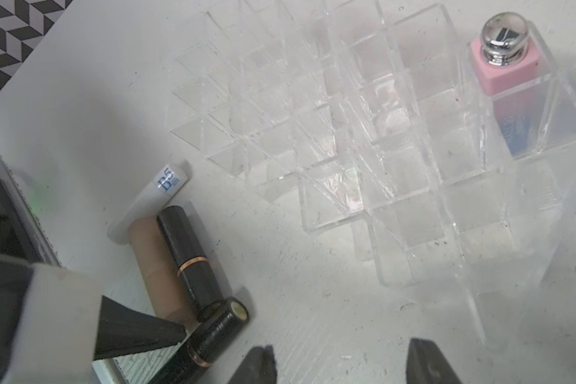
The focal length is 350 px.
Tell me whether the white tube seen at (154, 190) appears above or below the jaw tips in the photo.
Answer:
In the photo, the white tube seen at (154, 190) is above the jaw tips.
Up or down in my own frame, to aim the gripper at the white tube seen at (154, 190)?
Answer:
To aim directly at the white tube seen at (154, 190), the end effector must shift, in its own frame, down.
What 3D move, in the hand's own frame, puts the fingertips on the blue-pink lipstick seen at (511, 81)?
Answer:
Shift 7.0 centimetres to the right, 5.0 centimetres up and 7.6 centimetres forward.
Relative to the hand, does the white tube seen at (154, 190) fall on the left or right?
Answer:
Looks like left.
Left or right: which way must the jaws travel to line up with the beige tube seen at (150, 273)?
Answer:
I'm going with left.
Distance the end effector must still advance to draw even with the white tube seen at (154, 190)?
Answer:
The white tube seen at (154, 190): 16.3 centimetres.
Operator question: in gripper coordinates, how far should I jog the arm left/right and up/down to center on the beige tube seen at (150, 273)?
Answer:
To line the gripper up with the beige tube seen at (150, 273) in its own frame, it should move 11.6 centimetres to the left and 7.7 centimetres down.
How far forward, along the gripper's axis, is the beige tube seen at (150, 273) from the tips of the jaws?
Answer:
Approximately 10.9 centimetres.
